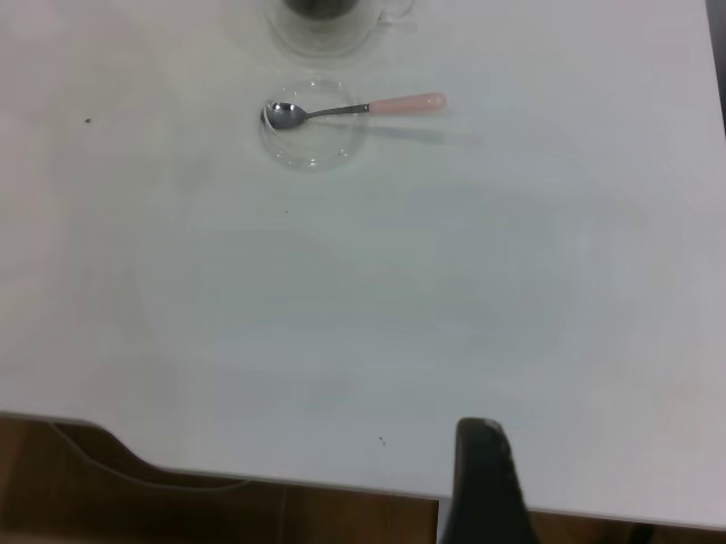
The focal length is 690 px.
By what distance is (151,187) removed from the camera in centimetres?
54.0

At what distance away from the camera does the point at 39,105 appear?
57.2 centimetres

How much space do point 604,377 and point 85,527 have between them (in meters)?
0.98

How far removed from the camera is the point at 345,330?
0.49 m

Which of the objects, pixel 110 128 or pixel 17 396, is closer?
pixel 17 396

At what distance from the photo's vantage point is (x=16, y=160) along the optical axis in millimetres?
550

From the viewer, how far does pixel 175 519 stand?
115.7 cm

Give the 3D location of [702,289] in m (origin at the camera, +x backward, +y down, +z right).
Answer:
(-0.506, 0.008, 0.251)

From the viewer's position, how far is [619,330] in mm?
493

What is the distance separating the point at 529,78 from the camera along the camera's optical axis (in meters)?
0.58

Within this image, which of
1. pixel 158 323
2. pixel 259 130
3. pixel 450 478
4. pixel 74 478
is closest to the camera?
pixel 450 478

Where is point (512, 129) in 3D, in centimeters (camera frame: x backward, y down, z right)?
(-56.2, -12.1, 12.6)

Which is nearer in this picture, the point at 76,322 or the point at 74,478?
the point at 76,322

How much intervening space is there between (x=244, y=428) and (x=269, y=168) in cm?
20.6

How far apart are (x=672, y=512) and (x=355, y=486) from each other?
0.20 meters

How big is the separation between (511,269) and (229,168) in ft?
0.76

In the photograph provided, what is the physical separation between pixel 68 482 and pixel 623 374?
1.01 meters

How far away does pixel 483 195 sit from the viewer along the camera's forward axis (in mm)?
538

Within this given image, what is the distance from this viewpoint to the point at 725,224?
526 millimetres

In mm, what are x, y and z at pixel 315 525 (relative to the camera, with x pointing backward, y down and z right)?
(-1151, 411, -68)

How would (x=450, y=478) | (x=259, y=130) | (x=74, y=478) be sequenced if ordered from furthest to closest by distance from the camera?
(x=74, y=478), (x=259, y=130), (x=450, y=478)

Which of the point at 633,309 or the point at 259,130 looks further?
the point at 259,130

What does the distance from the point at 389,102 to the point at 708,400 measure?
0.33 meters
